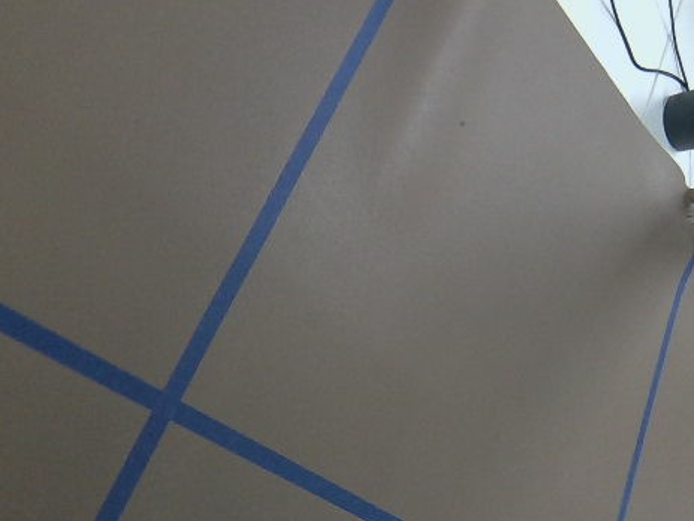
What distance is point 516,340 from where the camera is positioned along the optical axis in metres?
0.49

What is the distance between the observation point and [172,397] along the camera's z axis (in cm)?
32.8

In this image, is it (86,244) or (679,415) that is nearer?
(86,244)

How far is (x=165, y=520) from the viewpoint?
1.053 ft

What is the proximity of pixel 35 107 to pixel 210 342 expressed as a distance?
129 mm

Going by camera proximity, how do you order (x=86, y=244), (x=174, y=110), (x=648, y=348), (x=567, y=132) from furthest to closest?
(x=648, y=348)
(x=567, y=132)
(x=174, y=110)
(x=86, y=244)

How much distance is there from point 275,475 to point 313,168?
166 millimetres

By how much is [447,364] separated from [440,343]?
15 mm

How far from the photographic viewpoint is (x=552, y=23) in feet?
1.75

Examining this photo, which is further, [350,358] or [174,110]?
[350,358]

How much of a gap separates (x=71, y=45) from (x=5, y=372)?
0.14 meters

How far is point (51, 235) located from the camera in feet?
0.99

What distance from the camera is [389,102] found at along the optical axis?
1.393 ft

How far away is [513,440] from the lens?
0.48 meters

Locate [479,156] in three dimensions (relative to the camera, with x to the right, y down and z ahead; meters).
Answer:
(0.090, -0.070, 0.473)

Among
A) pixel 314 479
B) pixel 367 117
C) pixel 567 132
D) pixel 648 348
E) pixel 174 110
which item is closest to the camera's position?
pixel 174 110

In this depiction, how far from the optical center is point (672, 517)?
603 millimetres

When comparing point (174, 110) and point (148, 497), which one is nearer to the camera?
point (148, 497)

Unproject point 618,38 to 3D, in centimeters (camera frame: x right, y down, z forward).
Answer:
(30.6, -25.0, 78.8)

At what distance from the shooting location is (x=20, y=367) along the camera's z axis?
290 mm

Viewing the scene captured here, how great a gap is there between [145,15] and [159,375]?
168 mm

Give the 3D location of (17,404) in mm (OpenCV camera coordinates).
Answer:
(-136, 60, 288)

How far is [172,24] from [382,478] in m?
0.27
